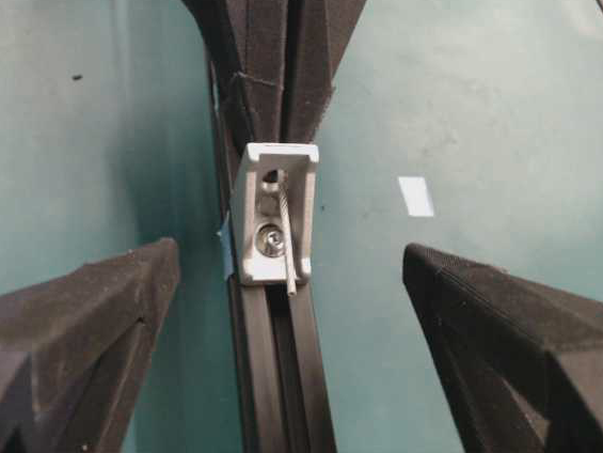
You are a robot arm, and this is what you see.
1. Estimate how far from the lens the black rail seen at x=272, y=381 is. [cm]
17.1 cm
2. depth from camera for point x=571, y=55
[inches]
12.9 in
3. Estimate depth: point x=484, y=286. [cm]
12.6 cm
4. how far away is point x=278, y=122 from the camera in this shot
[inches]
7.0 in
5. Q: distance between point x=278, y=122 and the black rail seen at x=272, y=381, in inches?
2.6 in
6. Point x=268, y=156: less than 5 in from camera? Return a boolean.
False
